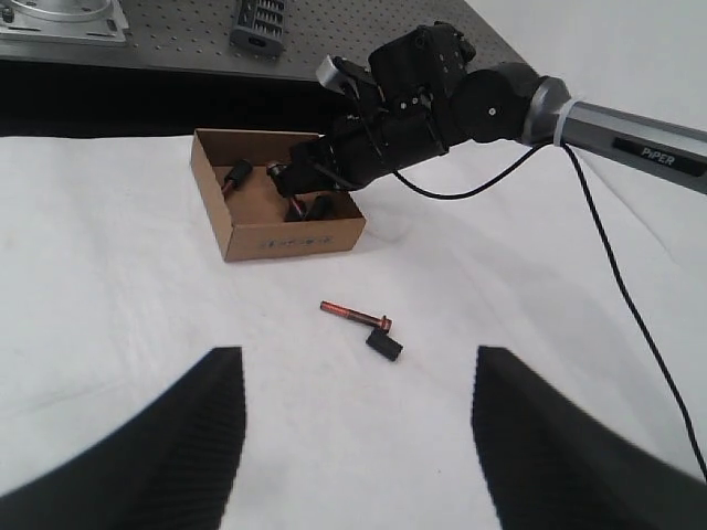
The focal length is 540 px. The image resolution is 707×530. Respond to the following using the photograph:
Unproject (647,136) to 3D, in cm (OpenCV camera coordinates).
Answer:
(21.0, -7.5, 39.4)

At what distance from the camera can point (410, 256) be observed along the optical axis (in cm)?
64.5

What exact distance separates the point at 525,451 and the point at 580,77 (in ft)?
3.204

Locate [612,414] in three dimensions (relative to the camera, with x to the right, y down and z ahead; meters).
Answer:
(0.273, 0.183, 0.583)

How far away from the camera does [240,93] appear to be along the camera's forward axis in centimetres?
69.6

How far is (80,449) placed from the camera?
15.40 inches

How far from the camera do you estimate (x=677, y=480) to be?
6.9 centimetres

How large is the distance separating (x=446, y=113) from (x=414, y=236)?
0.233m

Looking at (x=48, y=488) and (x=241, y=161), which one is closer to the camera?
(x=48, y=488)

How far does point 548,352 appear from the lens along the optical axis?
2.016 feet

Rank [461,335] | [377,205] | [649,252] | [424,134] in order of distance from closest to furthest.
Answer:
[424,134], [461,335], [377,205], [649,252]

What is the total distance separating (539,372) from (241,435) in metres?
0.531

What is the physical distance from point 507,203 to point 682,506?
2.491 feet

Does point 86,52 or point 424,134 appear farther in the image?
point 86,52

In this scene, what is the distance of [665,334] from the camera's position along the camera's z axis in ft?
2.311

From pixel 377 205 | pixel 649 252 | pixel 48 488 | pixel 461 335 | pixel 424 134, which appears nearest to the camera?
pixel 48 488

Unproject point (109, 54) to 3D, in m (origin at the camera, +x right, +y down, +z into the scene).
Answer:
(-0.272, -0.208, 0.612)

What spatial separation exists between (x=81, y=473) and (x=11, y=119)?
63.8cm

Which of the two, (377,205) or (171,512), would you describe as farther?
(377,205)

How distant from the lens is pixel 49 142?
576 mm

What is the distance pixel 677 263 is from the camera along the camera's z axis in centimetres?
83.0

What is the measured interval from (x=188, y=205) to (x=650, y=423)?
0.546 metres

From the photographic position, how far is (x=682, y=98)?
79.9cm
